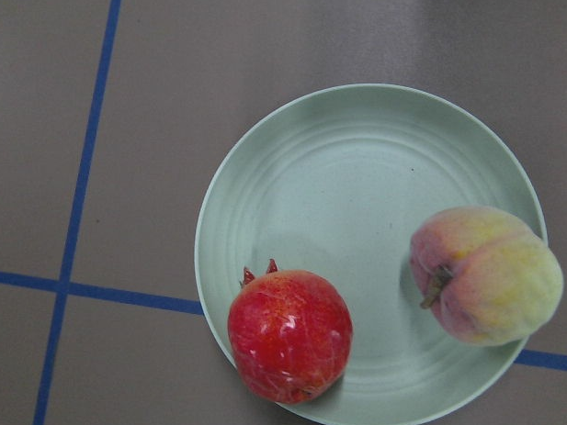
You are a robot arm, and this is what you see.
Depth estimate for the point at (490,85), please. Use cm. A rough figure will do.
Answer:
31 centimeters.
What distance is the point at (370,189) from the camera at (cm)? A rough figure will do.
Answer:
31 centimeters.
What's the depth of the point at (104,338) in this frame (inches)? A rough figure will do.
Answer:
13 inches.
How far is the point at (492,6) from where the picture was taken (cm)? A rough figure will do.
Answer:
31 centimeters.
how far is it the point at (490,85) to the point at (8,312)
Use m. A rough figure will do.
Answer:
0.42 meters.
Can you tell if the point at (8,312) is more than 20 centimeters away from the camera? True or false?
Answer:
True.
